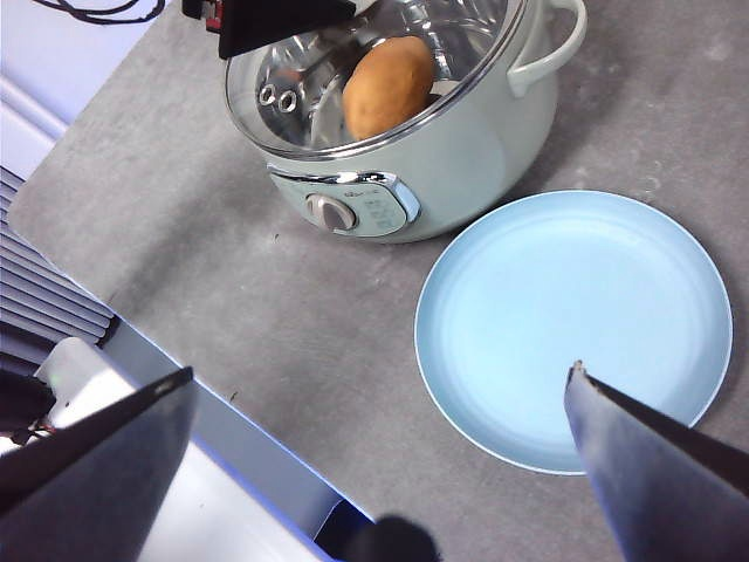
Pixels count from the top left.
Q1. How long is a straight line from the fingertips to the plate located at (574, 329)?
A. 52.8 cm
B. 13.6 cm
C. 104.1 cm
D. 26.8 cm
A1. D. 26.8 cm

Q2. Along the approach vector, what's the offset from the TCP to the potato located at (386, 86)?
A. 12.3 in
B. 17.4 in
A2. A. 12.3 in

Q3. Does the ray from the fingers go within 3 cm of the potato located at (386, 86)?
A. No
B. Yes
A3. A. No

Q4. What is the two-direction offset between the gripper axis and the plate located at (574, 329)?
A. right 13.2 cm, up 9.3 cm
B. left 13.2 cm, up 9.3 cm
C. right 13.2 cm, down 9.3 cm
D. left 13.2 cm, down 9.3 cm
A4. C. right 13.2 cm, down 9.3 cm

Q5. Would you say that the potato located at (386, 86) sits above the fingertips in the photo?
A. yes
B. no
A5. A. yes

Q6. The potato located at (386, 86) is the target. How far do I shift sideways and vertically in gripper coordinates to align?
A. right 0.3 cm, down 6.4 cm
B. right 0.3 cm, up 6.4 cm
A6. B. right 0.3 cm, up 6.4 cm

